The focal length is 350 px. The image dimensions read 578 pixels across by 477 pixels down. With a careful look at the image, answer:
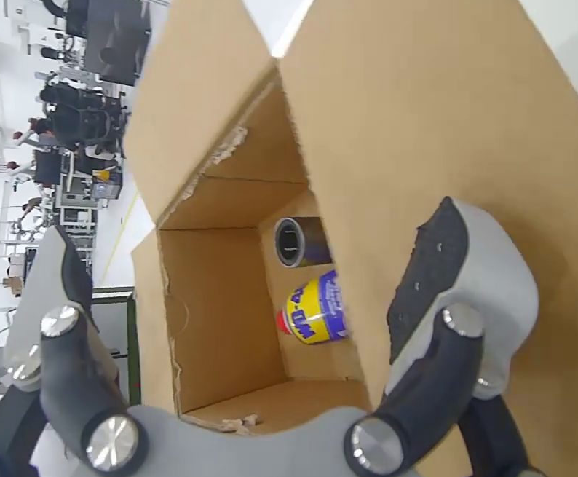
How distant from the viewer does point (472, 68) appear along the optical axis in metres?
0.126

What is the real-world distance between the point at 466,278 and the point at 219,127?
24.4 cm

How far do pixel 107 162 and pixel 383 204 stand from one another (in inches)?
192.11

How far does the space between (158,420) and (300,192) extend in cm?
39.4

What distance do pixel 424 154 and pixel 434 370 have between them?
0.100 meters

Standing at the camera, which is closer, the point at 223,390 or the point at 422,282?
the point at 422,282

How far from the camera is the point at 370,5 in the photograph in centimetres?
15.6

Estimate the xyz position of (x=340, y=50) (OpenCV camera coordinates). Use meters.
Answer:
(0.026, -0.097, 0.174)

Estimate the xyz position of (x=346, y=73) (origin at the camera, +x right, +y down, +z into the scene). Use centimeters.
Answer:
(2.9, -8.4, 17.3)

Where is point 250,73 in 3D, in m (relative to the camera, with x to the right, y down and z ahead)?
(-0.028, -0.117, 0.237)

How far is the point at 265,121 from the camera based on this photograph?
275 millimetres

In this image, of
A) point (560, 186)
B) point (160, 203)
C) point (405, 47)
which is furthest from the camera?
point (160, 203)

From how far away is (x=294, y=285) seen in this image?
1.542 feet

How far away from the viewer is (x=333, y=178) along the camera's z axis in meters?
0.189

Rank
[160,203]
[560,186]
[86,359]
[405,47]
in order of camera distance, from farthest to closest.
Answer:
[160,203] > [405,47] > [560,186] > [86,359]

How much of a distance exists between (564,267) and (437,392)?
0.076m

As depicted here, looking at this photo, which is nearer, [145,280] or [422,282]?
[422,282]

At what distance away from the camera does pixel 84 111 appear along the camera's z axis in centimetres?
386.1

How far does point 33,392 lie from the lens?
0.249ft

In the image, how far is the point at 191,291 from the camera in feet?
1.496

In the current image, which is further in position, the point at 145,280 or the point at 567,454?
the point at 145,280

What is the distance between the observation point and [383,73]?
156 millimetres

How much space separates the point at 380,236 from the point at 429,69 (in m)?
0.076
